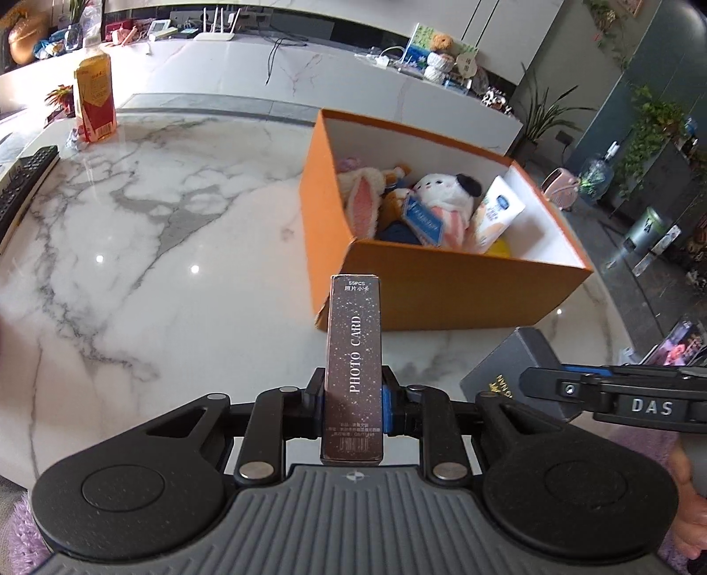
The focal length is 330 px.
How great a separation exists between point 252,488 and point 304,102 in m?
1.79

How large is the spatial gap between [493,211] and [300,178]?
10.18 inches

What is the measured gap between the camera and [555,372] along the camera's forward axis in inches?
6.39

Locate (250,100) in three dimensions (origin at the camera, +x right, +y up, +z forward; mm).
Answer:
(-529, 999, 1410)

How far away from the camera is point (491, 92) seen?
157.0 centimetres

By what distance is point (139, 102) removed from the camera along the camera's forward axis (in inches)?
47.41

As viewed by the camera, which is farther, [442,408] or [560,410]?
[560,410]

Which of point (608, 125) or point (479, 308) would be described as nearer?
point (479, 308)

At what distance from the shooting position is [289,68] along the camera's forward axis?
1329 mm

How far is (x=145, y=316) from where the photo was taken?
0.25m

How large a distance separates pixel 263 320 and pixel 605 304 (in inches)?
23.99

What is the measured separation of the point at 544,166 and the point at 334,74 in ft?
5.68

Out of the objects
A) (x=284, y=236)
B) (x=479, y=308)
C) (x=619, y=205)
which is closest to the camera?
(x=479, y=308)

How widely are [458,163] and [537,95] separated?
1936 mm

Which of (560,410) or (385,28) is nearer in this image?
(560,410)

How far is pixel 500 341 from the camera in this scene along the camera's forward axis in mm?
360

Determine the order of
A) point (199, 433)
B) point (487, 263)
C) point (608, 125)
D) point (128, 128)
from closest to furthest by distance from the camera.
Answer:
point (199, 433)
point (487, 263)
point (128, 128)
point (608, 125)

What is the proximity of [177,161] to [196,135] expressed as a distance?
8.2cm

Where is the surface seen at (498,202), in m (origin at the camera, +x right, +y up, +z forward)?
(0.177, 0.115, 0.366)

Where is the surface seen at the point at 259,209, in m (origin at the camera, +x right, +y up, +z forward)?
(-0.112, 0.102, 0.370)

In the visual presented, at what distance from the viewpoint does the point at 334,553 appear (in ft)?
0.13

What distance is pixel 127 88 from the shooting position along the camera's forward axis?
3.906 feet

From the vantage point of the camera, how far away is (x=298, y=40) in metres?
1.36
